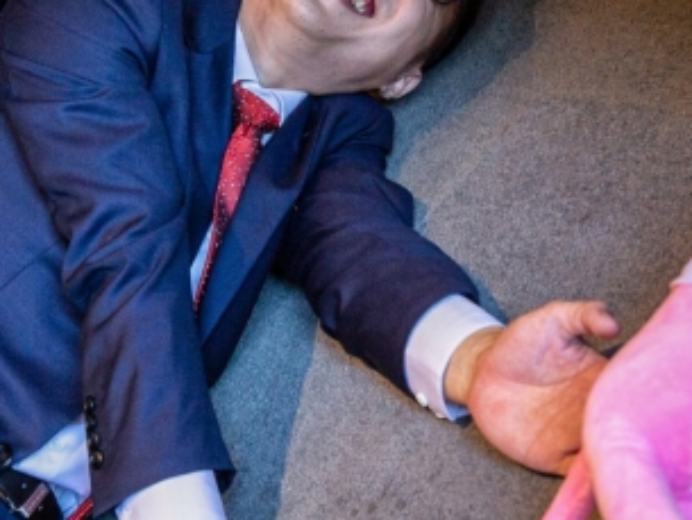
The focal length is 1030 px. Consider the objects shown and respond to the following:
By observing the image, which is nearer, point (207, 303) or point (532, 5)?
point (207, 303)

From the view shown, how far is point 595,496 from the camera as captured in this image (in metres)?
0.70

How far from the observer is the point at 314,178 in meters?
1.13

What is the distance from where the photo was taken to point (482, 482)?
868mm

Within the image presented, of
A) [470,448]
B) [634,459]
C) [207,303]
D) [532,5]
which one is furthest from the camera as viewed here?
[532,5]

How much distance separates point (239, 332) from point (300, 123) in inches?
9.4

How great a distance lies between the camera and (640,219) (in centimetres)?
96

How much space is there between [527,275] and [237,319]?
1.02ft

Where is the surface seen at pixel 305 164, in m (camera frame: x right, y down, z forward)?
(-0.04, -0.10, 1.10)

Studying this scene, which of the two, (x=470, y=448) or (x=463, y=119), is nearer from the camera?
(x=470, y=448)

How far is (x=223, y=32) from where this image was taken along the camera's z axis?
44.6 inches

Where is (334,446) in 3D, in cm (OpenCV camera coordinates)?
(-1, 18, 98)

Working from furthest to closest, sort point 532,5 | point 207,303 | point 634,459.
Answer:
1. point 532,5
2. point 207,303
3. point 634,459

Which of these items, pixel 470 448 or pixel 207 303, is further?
pixel 207 303

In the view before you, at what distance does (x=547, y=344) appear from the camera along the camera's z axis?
32.2 inches

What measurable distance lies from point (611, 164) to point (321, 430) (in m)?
0.39

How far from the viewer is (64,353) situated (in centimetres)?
102

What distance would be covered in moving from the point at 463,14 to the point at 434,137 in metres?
0.15

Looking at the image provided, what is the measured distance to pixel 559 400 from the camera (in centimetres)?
81

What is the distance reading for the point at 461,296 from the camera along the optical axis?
0.94m

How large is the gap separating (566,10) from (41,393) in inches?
28.8

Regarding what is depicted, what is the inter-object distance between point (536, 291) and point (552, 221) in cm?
9

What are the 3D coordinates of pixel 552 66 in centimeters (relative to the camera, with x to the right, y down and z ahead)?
(23, -22, 117)
